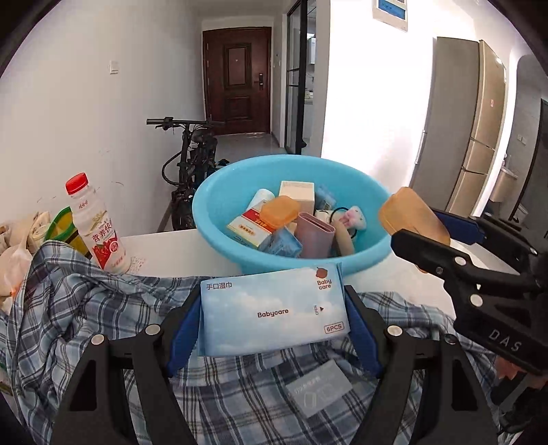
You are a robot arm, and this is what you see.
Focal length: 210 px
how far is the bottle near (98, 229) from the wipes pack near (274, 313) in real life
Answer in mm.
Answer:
309 millimeters
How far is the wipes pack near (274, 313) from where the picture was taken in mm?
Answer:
95 millimeters
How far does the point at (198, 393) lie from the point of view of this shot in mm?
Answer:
177 millimeters
